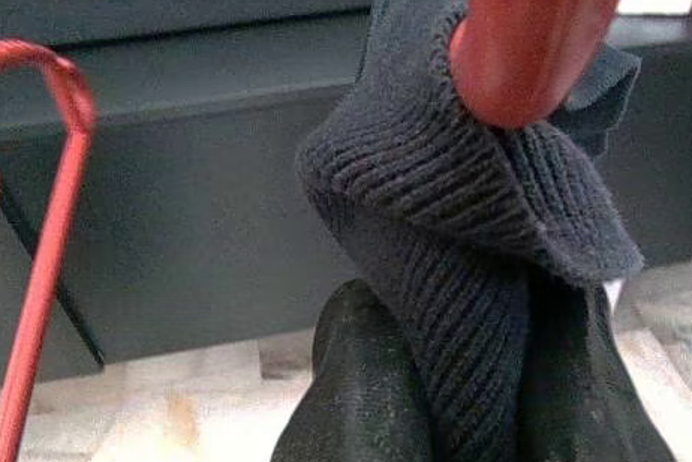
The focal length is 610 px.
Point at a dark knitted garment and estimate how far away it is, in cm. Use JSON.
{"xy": [444, 206], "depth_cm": 6.1}
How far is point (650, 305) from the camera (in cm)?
98.4
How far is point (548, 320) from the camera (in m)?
0.07
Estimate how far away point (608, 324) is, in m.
0.07
